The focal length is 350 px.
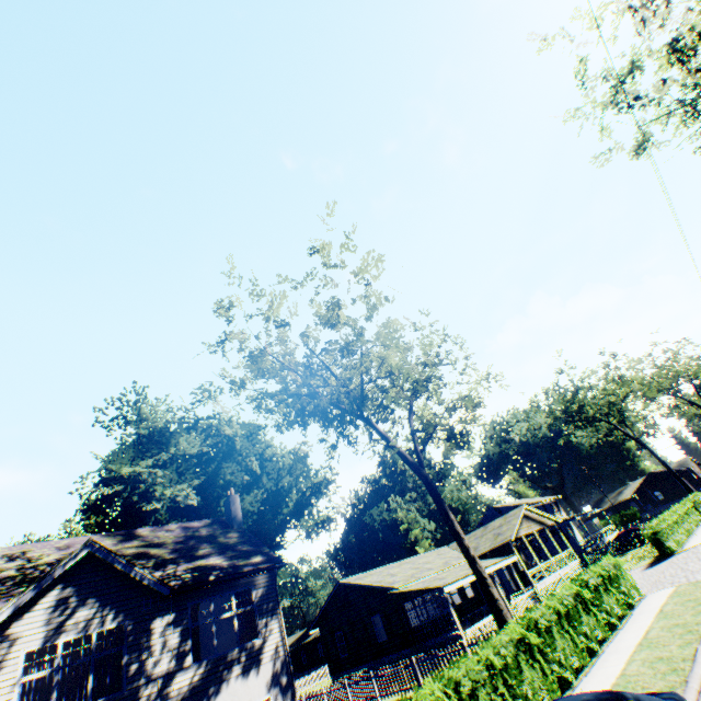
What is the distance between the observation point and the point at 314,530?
5691 cm

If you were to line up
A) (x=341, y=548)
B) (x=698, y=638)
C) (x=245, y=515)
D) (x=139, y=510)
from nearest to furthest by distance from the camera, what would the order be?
1. (x=698, y=638)
2. (x=139, y=510)
3. (x=245, y=515)
4. (x=341, y=548)

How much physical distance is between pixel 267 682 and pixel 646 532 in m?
24.9

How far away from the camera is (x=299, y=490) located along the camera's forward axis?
5622 centimetres

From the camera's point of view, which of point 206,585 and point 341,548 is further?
point 341,548

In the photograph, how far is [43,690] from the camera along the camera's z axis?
1101 centimetres

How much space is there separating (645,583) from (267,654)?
19196 millimetres

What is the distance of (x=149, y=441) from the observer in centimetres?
4062

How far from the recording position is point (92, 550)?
522 inches

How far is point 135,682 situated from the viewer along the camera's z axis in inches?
473

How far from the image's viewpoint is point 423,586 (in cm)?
2388

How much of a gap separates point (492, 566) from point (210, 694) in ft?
68.7

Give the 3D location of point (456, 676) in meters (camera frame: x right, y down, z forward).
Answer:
(2.44, 7.51, 8.08)

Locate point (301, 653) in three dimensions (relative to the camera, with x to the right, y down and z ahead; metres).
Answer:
(-7.82, 48.58, 56.22)

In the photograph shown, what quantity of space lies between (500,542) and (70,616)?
29.5m

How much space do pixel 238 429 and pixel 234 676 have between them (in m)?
36.5

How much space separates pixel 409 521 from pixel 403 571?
96.1 feet

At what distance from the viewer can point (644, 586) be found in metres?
17.7

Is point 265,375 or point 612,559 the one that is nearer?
point 612,559

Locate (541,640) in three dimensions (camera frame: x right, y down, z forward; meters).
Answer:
(5.68, 8.61, 10.42)

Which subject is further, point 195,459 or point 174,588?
point 195,459

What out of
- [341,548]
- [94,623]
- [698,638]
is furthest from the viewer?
[341,548]

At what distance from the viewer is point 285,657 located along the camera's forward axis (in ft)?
49.2
